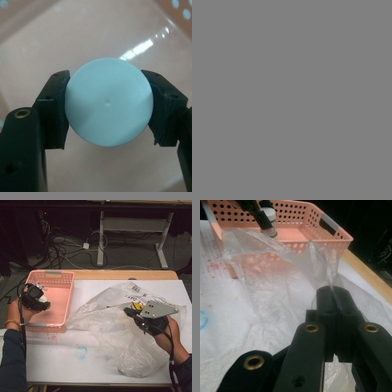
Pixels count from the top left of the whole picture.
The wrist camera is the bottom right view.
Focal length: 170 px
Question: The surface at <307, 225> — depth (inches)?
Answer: The camera is 21.5 inches from the surface at <307, 225>.

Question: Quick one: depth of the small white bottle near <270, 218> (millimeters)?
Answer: The camera is 394 millimeters from the small white bottle near <270, 218>.

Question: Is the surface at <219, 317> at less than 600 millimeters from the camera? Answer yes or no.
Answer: Yes.

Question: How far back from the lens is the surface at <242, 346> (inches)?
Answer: 10.1 inches from the camera.

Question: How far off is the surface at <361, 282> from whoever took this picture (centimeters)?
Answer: 43.7 centimeters, roughly.

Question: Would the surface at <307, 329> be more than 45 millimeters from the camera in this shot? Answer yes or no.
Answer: Yes.

